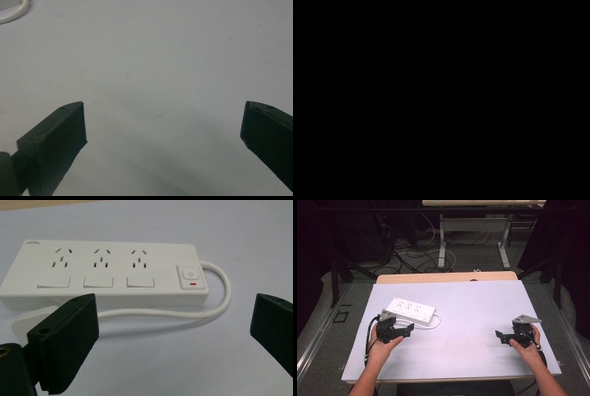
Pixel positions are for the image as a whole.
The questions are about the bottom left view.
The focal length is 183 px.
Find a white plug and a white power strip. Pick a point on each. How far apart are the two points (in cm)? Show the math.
White plug: at (26, 322), depth ≈ 14.6 cm
White power strip: at (101, 272), depth ≈ 20.2 cm
Difference across the image ≈ 6.5 cm
Depth difference = 20.2 − 14.6 = 5.6 cm
Total distance = √(difference across the image² + depth difference²) = √(6.5² + 5.6²) = 8.6 cm
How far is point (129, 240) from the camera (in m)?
0.277
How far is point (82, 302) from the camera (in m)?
0.086
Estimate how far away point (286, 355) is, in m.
0.078
